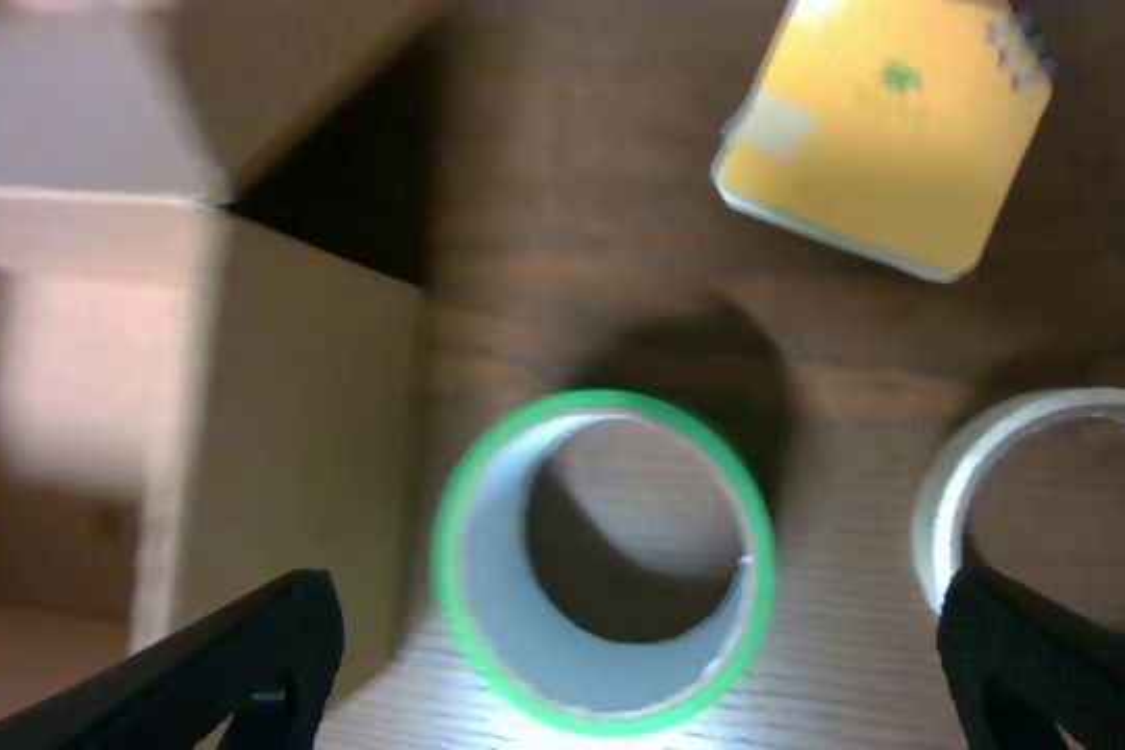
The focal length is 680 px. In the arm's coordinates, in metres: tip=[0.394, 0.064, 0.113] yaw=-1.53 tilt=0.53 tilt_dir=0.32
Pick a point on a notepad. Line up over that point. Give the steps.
Notepad: at (880, 132)
Spot straight below the gripper: (699, 511)
Gap right in the picture ≈ 0.055 m
Gap up in the picture ≈ 0.113 m
Picture right, in the arm's axes = (cos(yaw), sin(yaw)) = (cos(-1.53), sin(-1.53)) = (0.041, -0.999)
Picture up, in the arm's axes = (-sin(yaw), cos(yaw)) = (0.999, 0.041)
Move = gap right · picture right + gap up · picture up = 0.055 · (0.041, -0.999) + 0.113 · (0.999, 0.041) = (0.115, -0.050) m
Goal = tip + move = (0.394, 0.064) + (0.115, -0.050) = (0.509, 0.014) m
Length of the move = √(0.115² + (-0.050)²) = 0.125 m
Lined up to begin with (within 0.02 m)? 0.125 ≥ 0.02, so no
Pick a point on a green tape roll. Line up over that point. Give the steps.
Green tape roll: at (607, 688)
Spot straight below the gripper: (699, 511)
Gap right in the picture ≈ -0.023 m
Gap up in the picture ≈ -0.045 m
Picture right, in the arm's axes = (cos(yaw), sin(yaw)) = (cos(-1.53), sin(-1.53)) = (0.041, -0.999)
Picture up, in the arm's axes = (-sin(yaw), cos(yaw)) = (0.999, 0.041)
Move = gap right · picture right + gap up · picture up = -0.023 · (0.041, -0.999) + (-0.045) · (0.999, 0.041) = (-0.046, 0.021) m
Goal = tip + move = (0.394, 0.064) + (-0.046, 0.021) = (0.348, 0.085) m
Length of the move = √((-0.046)² + 0.021²) = 0.051 m
Lined up to begin with (within 0.02 m)? 0.051 ≥ 0.02, so no
